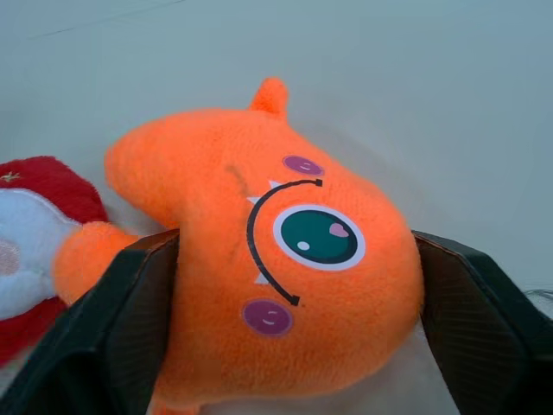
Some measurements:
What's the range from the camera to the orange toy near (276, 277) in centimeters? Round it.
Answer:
Around 7 centimeters.
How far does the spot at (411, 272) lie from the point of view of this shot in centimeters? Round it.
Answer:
About 8 centimeters.
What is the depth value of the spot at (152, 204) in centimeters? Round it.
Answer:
About 10 centimeters from the camera.
